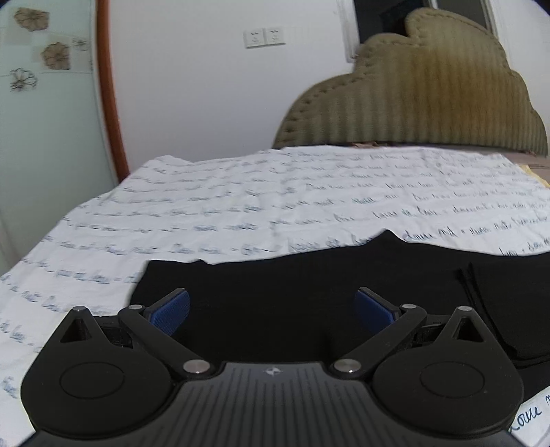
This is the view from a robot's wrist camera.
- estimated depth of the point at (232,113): 41.7 inches
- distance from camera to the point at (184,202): 19.6 inches
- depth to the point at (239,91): 40.0 inches
